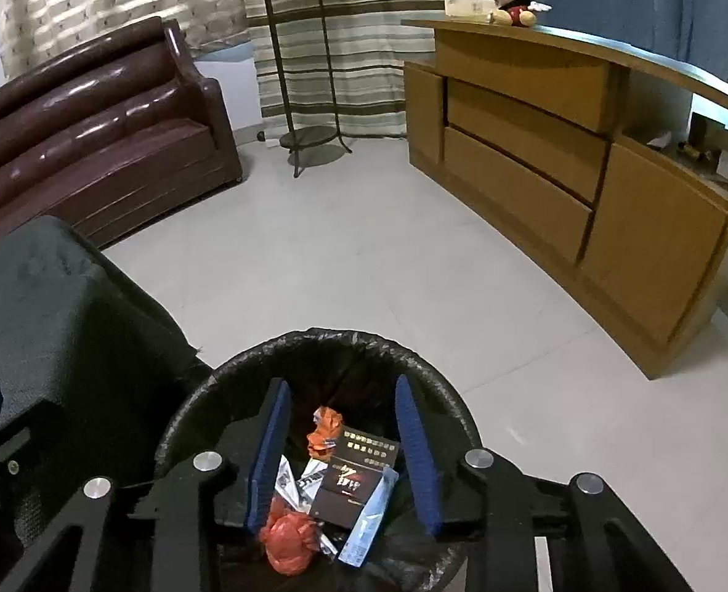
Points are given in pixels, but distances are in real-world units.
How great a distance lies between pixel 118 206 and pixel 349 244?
1.050 metres

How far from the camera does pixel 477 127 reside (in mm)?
1066

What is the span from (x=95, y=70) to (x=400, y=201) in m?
1.771

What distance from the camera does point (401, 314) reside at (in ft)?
3.269

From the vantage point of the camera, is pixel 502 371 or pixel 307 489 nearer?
pixel 307 489

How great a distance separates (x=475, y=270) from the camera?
3.570 feet

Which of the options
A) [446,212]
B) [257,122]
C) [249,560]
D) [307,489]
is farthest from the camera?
[257,122]

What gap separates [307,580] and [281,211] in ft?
4.515

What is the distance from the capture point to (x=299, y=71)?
65.84 inches

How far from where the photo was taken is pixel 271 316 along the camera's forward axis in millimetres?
1042

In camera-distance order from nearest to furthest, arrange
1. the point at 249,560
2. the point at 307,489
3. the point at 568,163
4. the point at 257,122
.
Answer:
1. the point at 249,560
2. the point at 307,489
3. the point at 568,163
4. the point at 257,122

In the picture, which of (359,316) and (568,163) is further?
(359,316)

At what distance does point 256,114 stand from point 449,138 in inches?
52.20

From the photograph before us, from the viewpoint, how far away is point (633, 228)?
657 millimetres

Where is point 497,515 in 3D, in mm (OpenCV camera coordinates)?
(27, 42, 61)

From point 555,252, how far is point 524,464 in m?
0.589

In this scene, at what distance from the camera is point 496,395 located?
0.779 metres

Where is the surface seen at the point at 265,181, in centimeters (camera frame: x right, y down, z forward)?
(-45.7, -54.0, 168.1)

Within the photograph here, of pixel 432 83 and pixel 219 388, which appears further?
pixel 432 83

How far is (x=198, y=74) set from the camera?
148.7 centimetres

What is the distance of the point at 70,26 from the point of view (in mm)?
1186

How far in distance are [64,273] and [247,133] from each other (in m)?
2.028

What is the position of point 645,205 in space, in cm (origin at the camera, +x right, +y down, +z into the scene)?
(58.0, -18.3, 60.2)
